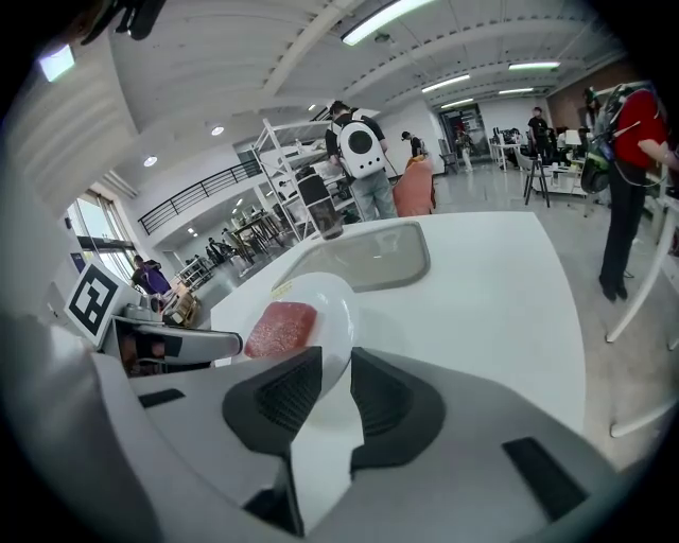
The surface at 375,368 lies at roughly 3 in from the camera.
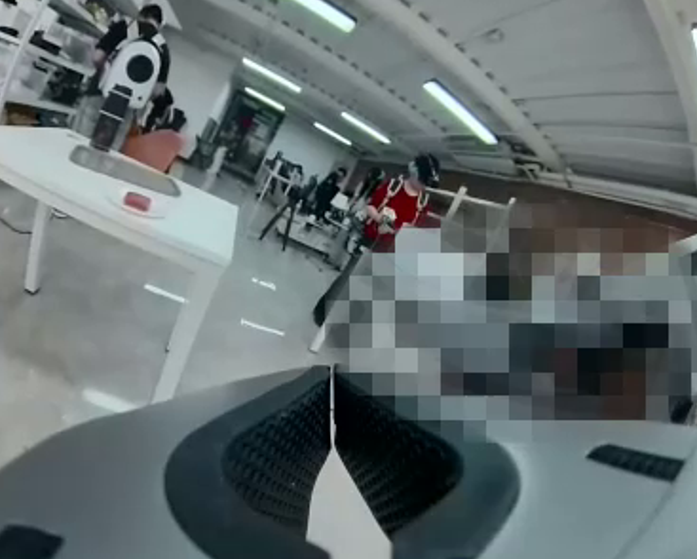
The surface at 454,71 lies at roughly 92 in from the camera.
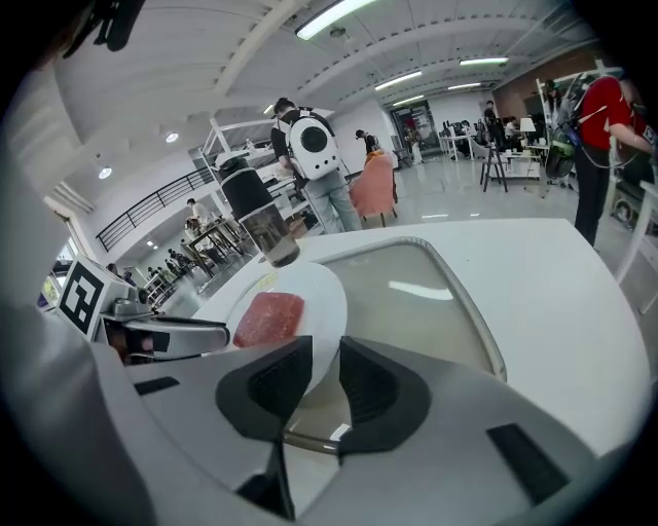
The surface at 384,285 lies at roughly 7 in from the camera.
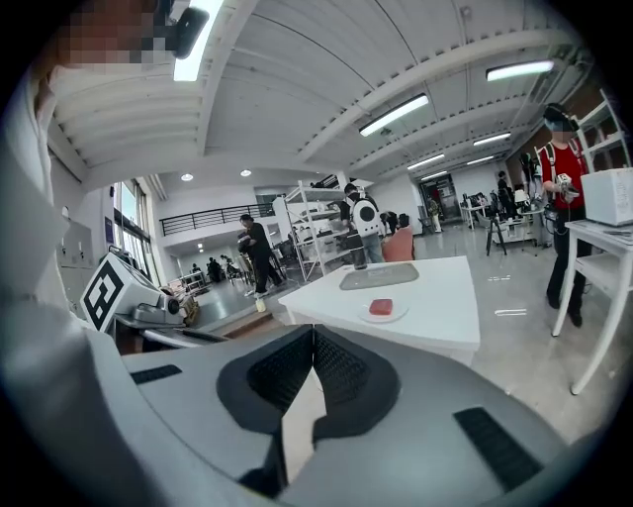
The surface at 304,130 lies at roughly 87 in from the camera.
